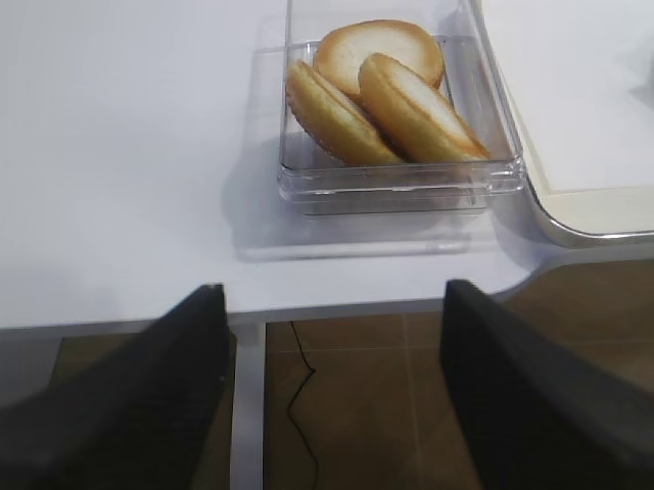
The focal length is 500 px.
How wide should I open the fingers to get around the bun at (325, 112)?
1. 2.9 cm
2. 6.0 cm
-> 1
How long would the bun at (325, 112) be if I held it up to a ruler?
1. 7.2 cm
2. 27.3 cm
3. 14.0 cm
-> 1
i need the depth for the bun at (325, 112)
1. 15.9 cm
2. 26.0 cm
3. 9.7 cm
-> 2
